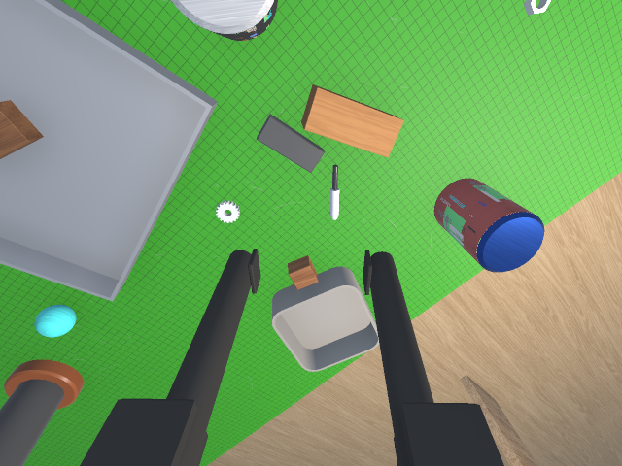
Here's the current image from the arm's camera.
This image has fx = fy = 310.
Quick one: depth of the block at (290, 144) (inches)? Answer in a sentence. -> The block at (290, 144) sits about 13.2in away.
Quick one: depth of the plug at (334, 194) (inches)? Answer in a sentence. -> The plug at (334, 194) sits about 14.9in away.
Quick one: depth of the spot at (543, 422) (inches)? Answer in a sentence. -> The spot at (543, 422) sits about 82.3in away.
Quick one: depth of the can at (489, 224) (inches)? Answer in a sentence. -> The can at (489, 224) sits about 12.2in away.
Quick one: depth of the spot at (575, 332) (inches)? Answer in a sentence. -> The spot at (575, 332) sits about 64.9in away.
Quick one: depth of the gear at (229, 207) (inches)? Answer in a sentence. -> The gear at (229, 207) sits about 14.8in away.
